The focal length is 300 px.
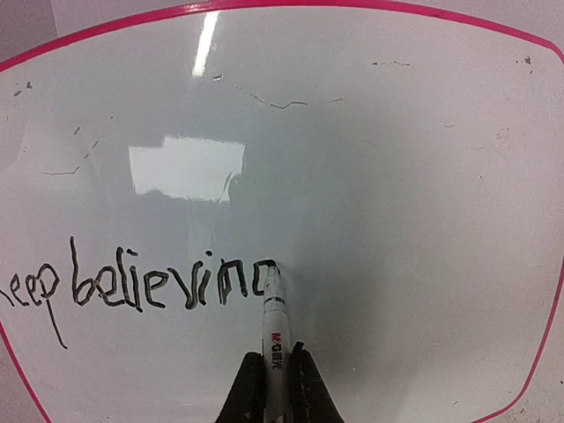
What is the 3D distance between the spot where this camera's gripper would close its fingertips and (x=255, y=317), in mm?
58

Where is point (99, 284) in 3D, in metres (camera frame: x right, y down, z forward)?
(-0.095, 0.038, 0.144)

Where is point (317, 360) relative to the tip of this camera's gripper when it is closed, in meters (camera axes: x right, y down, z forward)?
(0.022, 0.033, 0.065)

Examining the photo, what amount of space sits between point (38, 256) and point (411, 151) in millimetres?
209

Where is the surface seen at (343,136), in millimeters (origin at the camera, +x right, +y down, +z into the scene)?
(30, -34, 130)

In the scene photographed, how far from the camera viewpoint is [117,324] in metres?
0.15

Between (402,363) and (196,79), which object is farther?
(402,363)

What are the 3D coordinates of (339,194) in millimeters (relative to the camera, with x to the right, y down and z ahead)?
(30, -9, 136)

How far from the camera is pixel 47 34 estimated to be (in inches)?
4.44

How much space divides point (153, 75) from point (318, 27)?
78 mm

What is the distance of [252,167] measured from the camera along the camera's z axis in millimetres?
132

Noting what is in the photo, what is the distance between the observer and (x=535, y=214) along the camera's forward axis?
14.4 centimetres

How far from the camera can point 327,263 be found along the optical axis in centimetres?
14.5

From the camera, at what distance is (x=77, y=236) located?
0.14 meters

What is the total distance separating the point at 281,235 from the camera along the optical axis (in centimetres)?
14.0

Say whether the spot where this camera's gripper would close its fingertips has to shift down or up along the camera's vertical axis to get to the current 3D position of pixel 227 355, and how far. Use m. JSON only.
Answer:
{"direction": "down", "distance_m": 0.029}

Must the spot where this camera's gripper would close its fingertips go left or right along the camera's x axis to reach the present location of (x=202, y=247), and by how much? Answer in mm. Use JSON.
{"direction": "left", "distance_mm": 37}

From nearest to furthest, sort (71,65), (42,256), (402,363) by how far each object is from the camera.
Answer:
(71,65) → (42,256) → (402,363)

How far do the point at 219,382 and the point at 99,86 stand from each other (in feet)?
0.58

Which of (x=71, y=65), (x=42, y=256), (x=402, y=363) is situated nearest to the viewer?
(x=71, y=65)

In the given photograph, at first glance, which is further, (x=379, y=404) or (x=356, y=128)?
(x=379, y=404)

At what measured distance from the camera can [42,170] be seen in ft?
0.42

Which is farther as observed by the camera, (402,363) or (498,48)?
(402,363)

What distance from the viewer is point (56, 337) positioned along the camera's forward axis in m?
0.15

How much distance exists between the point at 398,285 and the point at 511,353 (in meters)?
0.14

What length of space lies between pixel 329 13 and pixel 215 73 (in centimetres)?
5.9

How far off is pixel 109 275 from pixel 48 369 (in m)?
0.11
